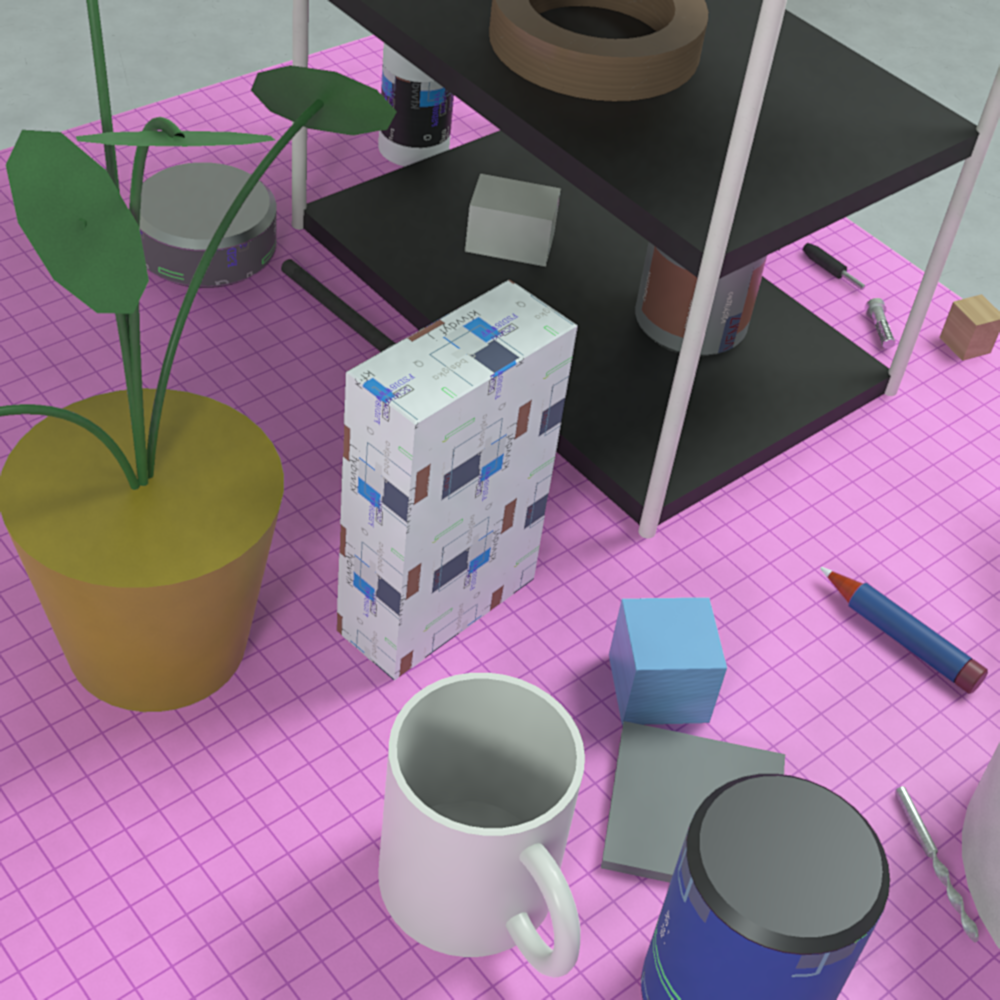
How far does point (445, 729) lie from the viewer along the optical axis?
651 millimetres

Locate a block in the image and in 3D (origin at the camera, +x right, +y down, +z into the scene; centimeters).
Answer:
(512, 219), at (0.7, -16.5, 93.1)

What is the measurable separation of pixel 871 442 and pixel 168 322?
1.325 feet

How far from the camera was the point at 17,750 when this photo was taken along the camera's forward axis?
0.694 meters

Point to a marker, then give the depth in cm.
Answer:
[910,632], 77.6 cm

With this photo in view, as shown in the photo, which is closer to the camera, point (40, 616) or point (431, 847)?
point (431, 847)

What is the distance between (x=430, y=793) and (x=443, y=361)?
0.186 metres

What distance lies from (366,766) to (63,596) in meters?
0.155

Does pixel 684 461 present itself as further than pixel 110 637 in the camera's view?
Yes

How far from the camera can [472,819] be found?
2.256ft

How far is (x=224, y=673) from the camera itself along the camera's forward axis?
720mm

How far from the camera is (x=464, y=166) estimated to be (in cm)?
101.6

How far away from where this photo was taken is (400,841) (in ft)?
2.012

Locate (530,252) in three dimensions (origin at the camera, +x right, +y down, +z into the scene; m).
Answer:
(0.018, -0.148, 0.945)

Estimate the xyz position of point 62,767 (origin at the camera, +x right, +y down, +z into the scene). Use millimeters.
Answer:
(-191, 117, 690)

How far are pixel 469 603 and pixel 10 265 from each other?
371mm

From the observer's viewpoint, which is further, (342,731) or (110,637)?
(342,731)

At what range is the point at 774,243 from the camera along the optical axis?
2.381 feet

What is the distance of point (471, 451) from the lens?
0.669 metres
